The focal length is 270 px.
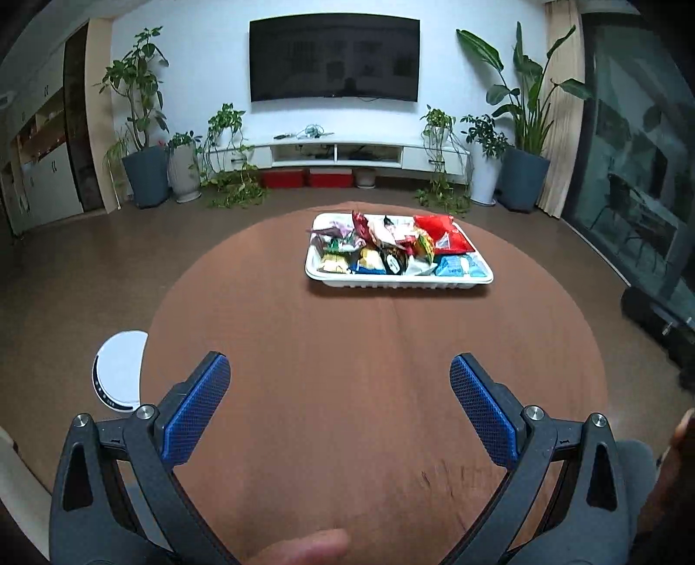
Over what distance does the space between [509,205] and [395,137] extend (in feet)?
3.990

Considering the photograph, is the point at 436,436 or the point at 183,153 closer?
the point at 436,436

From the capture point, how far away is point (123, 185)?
6.591 ft

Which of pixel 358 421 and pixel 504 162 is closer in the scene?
pixel 358 421

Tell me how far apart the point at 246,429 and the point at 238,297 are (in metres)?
0.212

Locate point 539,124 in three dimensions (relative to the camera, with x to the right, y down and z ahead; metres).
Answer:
(1.750, -1.352, 1.540)

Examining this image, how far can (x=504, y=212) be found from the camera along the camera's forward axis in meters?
2.037

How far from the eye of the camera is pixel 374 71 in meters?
1.682

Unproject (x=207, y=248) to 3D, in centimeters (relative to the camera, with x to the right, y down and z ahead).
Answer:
(-77.5, -18.0, 144.5)

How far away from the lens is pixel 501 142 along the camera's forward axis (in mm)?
1743

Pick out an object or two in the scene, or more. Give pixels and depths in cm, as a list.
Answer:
- white tray (397,282): 37.0 cm
- red bag (443,234): 42.2 cm
- TV (334,56): 159.8 cm
- light blue packet (460,266): 38.7 cm
- white low cabinet (339,152): 203.1 cm
- round brown table (369,369): 28.9 cm

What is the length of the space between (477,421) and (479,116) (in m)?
2.616

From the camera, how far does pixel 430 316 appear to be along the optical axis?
0.356 meters

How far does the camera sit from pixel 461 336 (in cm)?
32.3

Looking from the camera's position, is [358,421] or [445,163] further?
[445,163]

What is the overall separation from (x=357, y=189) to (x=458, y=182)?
2.899 feet

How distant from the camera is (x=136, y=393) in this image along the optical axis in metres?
0.406

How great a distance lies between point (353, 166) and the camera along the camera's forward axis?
2066 millimetres
